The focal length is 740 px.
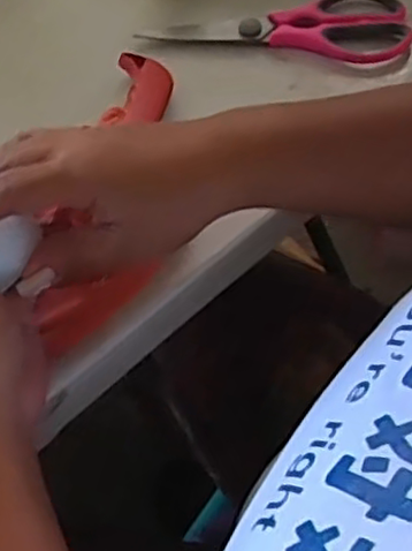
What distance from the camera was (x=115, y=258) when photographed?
1.182 feet

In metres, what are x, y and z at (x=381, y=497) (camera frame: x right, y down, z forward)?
(0.061, 0.076, 0.263)

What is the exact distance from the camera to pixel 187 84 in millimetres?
523

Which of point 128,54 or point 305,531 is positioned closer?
point 305,531

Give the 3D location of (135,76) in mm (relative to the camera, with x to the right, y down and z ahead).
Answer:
(-51, -142, 524)

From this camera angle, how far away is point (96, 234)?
1.158ft

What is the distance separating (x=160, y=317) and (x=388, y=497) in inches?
8.28

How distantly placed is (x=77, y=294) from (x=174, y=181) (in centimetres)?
9.8

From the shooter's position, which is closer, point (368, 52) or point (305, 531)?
point (305, 531)

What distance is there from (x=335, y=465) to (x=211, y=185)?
0.475 feet

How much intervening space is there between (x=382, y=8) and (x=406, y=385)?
1.190 ft

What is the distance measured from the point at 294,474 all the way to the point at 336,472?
0.02 metres

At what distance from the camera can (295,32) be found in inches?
21.19

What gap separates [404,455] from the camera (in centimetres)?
27.3

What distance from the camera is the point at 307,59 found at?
1.772ft

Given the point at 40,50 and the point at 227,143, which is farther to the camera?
the point at 40,50

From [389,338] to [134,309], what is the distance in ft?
0.52

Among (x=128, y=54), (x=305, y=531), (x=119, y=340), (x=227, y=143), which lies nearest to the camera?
(x=305, y=531)

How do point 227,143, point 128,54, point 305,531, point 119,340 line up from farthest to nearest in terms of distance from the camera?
point 128,54
point 119,340
point 227,143
point 305,531

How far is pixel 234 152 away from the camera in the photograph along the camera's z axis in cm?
36.1

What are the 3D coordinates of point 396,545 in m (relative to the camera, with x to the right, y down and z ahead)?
(0.061, 0.086, 0.244)

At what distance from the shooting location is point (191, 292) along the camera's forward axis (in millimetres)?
451

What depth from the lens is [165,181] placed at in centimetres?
35.0
